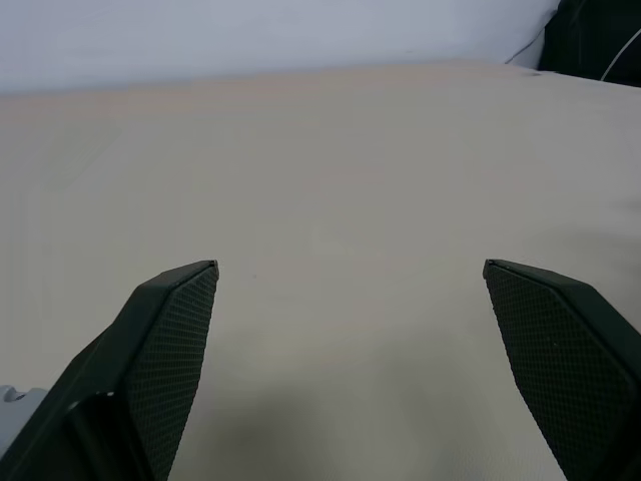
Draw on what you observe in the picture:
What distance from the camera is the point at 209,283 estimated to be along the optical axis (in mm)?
98

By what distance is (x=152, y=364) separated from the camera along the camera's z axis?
0.063m

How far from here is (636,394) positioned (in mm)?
56

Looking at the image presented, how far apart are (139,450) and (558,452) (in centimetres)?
7.5

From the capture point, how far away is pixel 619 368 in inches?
2.31

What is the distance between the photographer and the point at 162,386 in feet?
0.219

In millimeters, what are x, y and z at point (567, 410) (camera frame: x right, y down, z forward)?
(45, 30, 70)

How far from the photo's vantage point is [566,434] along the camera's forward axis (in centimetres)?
7.1

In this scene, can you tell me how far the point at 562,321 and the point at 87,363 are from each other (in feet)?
0.262

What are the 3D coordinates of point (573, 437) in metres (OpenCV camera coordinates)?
(0.045, 0.034, 0.069)

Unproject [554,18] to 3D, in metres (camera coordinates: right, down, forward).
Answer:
(0.570, -0.557, 0.942)

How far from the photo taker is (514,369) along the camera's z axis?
9.1 centimetres

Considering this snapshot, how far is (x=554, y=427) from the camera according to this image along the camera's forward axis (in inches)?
2.94

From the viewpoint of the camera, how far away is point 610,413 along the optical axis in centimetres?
6.0
